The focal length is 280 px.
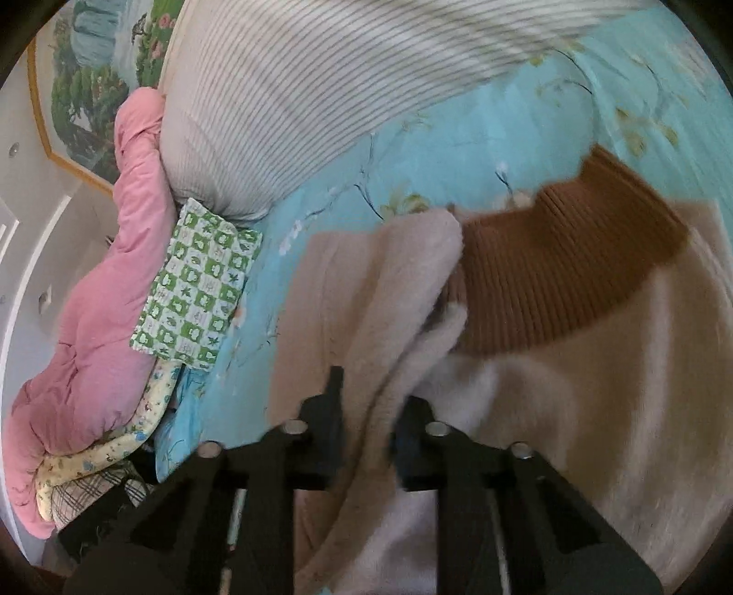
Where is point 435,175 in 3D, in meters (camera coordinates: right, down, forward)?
(0.061, -0.111, 0.218)

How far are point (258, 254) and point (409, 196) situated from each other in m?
0.41

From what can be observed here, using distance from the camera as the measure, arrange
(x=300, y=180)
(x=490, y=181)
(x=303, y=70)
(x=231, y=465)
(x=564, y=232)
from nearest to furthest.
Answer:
(x=231, y=465), (x=564, y=232), (x=490, y=181), (x=303, y=70), (x=300, y=180)

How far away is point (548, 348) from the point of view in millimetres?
109

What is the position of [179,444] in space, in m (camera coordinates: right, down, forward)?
(-0.430, 0.323, 0.494)

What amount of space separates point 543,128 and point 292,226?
370 mm

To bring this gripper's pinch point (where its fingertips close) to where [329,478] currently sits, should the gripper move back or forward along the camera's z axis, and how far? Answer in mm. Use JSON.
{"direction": "back", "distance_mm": 60}

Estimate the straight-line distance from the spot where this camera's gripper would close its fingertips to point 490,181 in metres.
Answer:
0.17

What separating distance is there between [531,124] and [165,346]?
2.163ft

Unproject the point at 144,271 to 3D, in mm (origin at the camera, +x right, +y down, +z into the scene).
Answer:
(-451, -71, 446)

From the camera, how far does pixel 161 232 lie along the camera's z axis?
0.46m

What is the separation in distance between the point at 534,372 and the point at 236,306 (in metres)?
0.54

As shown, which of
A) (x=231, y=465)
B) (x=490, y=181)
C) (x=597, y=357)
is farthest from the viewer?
(x=490, y=181)

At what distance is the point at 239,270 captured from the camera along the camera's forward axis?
0.53 meters

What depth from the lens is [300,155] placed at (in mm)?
387

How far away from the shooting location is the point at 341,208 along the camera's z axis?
0.32 meters

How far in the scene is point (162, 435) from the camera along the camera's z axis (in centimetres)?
57.3

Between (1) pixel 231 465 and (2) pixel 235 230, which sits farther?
(2) pixel 235 230

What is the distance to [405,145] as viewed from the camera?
10.17 inches

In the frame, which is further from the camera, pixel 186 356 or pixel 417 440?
pixel 186 356

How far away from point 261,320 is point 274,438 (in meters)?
0.37

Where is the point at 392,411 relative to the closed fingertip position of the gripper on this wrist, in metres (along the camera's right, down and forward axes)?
(0.009, 0.000, -0.036)

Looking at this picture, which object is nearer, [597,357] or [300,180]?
[597,357]

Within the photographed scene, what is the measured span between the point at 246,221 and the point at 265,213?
64mm

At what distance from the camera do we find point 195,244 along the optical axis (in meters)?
0.50

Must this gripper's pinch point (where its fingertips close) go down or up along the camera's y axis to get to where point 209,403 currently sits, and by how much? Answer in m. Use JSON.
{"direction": "down", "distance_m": 0.160}

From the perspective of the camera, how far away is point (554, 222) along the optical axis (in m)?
0.12
